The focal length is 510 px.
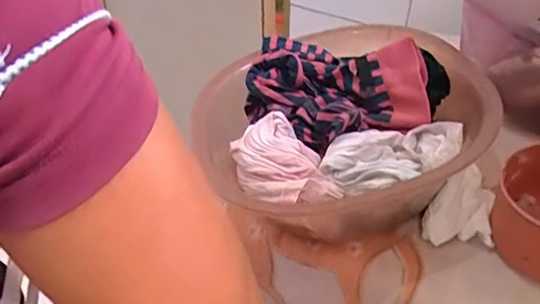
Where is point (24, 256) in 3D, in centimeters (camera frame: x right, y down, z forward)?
(-9.9, 4.2, 20.5)

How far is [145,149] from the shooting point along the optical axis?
20.1 cm

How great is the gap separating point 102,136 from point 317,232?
320 millimetres

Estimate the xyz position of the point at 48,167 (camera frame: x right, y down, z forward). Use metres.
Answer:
(-0.078, 0.005, 0.179)

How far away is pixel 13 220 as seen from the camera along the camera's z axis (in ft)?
0.62

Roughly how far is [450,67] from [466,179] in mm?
119

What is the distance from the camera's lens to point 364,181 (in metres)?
0.47

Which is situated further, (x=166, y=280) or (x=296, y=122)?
(x=296, y=122)

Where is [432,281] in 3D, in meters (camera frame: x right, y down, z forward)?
(0.149, 0.118, 0.464)

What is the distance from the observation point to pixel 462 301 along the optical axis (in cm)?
44.5

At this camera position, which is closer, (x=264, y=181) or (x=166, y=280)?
(x=166, y=280)

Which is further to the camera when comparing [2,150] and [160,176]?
[160,176]

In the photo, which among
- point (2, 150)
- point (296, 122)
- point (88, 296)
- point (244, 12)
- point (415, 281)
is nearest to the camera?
point (2, 150)

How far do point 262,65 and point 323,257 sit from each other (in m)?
0.22

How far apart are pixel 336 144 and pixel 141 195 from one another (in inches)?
12.75

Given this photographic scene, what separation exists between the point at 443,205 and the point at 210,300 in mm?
346

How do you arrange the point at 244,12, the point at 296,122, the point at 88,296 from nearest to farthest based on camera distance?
1. the point at 88,296
2. the point at 296,122
3. the point at 244,12

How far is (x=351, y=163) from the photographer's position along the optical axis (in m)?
0.49

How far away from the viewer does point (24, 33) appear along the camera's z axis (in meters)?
0.17

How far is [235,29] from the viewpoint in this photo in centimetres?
111.1

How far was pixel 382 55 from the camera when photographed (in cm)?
52.8

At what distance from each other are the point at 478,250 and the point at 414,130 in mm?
125

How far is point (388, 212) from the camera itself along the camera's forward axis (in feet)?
1.58
